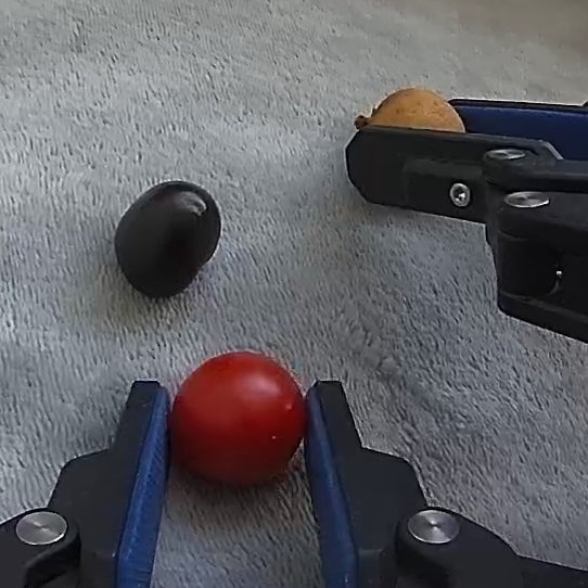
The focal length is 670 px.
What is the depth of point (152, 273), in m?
0.132
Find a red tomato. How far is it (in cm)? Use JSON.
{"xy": [241, 407], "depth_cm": 11.0}
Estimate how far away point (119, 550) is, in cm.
7.3
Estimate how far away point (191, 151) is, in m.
0.161
